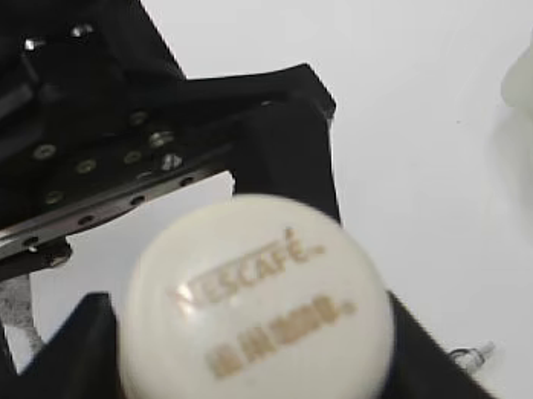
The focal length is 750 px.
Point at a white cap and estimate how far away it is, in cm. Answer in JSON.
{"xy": [255, 347], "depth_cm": 8.4}
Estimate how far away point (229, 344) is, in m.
0.084
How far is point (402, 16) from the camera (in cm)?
67.1
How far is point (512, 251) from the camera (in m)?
0.513
